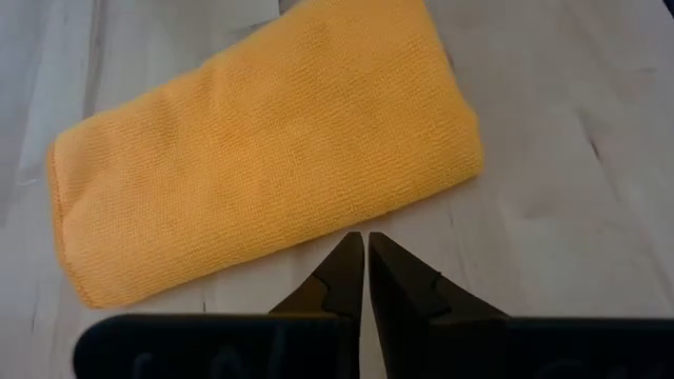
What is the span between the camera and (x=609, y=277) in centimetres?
13.9

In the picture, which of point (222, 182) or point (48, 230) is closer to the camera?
point (222, 182)

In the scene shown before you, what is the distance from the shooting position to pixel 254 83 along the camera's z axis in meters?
0.159

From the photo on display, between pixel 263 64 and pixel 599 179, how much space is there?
0.163 metres

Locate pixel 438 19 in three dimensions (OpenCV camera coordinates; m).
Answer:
(0.057, -0.100, 0.196)

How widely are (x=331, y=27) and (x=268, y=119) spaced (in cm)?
5.1

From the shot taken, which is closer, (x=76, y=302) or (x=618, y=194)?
(x=618, y=194)

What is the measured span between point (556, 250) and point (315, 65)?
5.27 inches

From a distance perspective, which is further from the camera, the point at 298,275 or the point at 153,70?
the point at 153,70

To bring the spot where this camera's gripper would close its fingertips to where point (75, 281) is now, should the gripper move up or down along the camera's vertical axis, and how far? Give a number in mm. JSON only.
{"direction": "down", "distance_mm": 24}

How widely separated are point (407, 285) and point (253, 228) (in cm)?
9.5

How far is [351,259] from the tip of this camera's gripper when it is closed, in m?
0.027

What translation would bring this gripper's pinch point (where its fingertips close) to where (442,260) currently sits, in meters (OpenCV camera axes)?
(0.037, 0.012, 0.044)

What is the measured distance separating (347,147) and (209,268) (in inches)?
3.35

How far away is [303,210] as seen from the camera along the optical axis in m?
0.148

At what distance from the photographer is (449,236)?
15.7 centimetres

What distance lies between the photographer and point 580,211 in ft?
0.490

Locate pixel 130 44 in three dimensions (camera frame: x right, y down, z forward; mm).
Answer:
(-146, -103, 235)

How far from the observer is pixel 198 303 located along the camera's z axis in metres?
0.168

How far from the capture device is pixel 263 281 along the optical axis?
0.166 meters

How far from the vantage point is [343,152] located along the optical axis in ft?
0.490

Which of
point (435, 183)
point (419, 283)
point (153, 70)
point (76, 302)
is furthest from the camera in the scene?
point (153, 70)

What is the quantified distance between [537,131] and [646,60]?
0.064 m

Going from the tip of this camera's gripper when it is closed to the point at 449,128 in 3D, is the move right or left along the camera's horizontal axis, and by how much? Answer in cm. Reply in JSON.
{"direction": "right", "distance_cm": 3.6}

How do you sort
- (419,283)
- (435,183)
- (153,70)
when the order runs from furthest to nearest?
(153,70)
(435,183)
(419,283)

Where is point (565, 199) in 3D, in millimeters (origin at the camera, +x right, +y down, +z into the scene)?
(102, 3, 152)

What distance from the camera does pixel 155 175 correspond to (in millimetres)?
161
